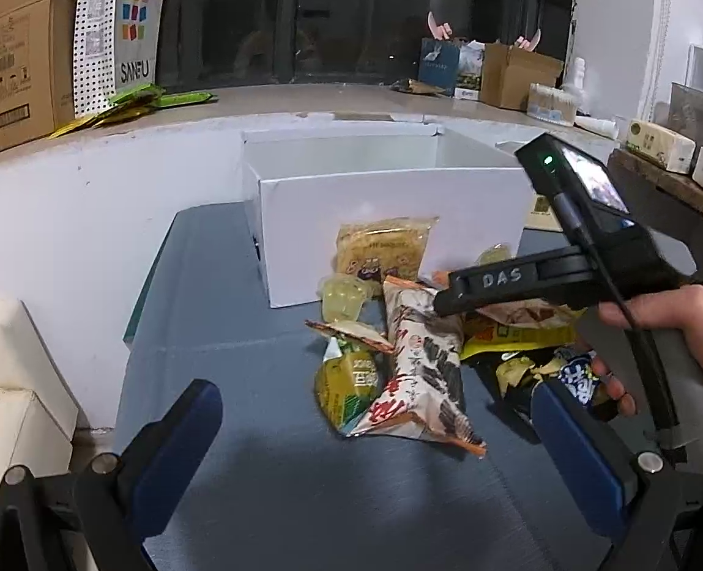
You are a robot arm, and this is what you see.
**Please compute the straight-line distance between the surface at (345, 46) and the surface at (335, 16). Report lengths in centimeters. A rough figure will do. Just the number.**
10

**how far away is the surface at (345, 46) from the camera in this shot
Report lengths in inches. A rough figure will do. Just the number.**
36

